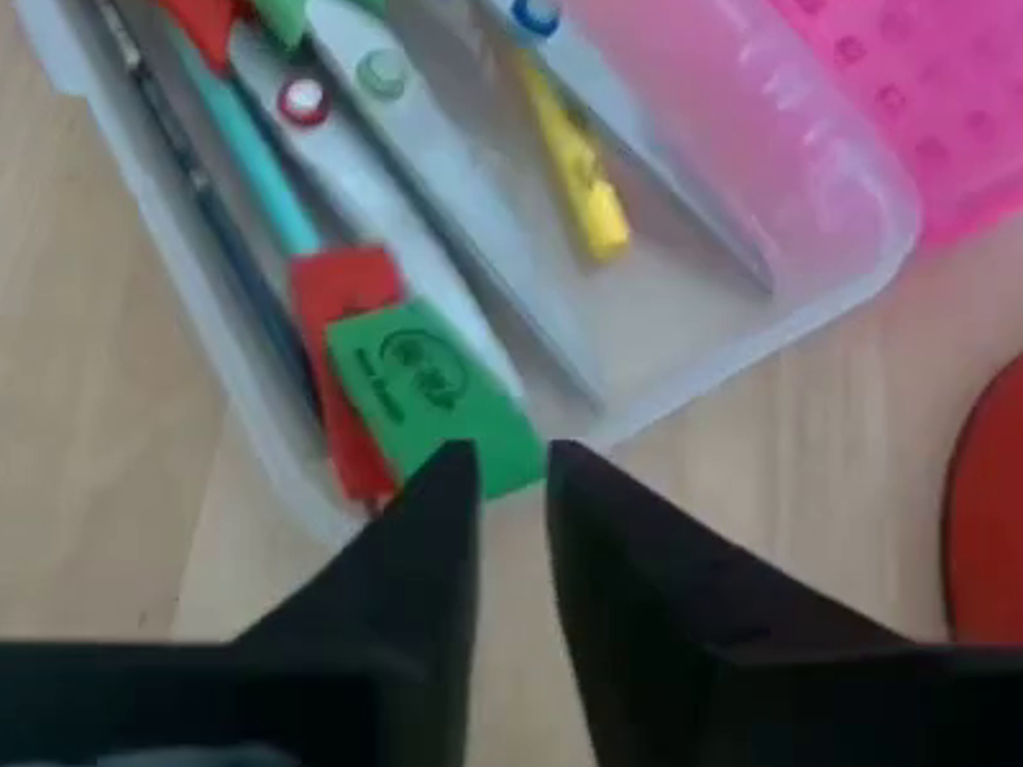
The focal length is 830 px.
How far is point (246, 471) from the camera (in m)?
0.15
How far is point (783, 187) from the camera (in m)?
0.18
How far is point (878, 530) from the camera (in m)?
0.17
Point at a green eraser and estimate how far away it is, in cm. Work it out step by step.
Position in the image: (428, 397)
Edge pixels: (377, 440), (481, 371)
Span in the image = sqrt((481 - 377)**2 + (440 - 371)**2) = 125 px
Actual span ~ 2.1 cm
Distance = focal length * actual span / span in the image = 830 * 2.1 / 125 = 13.9 cm
